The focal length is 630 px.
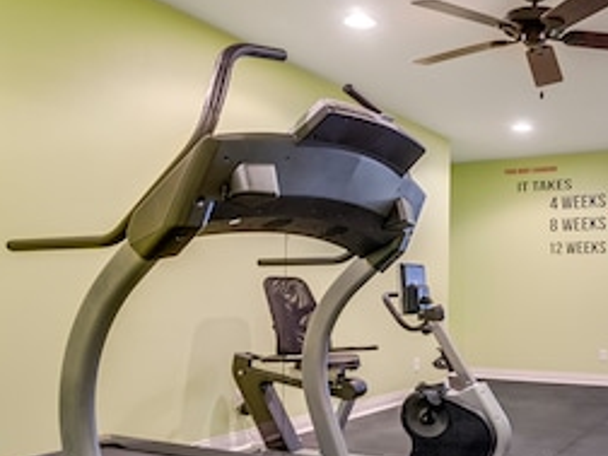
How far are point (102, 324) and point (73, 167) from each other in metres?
1.83

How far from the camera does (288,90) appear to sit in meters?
4.83

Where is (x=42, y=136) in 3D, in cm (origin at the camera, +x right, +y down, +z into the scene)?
(-116, -41, 352)

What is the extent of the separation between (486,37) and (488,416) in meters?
2.43

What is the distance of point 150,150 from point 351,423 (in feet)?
8.14

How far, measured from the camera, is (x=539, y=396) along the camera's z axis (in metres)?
5.77

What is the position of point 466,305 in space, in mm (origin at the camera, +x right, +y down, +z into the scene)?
(1997, 937, 7472)

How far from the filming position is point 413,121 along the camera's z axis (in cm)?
608

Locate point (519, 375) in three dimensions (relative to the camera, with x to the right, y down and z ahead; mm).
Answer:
(2505, 1712, 6915)

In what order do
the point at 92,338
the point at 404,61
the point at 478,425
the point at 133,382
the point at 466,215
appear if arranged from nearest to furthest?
the point at 92,338 < the point at 478,425 < the point at 133,382 < the point at 404,61 < the point at 466,215

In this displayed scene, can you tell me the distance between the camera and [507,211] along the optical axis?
7.28 metres

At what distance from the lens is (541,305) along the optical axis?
688 cm

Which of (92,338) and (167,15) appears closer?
(92,338)

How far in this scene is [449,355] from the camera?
3.32 metres

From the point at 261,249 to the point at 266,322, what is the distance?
50 cm

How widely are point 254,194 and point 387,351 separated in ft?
13.6

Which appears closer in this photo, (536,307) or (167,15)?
(167,15)

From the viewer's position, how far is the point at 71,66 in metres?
3.65

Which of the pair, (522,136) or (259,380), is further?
(522,136)

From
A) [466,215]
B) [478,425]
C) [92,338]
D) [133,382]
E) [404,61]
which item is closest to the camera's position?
[92,338]

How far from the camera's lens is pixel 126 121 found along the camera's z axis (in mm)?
3857

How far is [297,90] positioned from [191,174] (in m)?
3.22

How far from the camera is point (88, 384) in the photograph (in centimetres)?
198
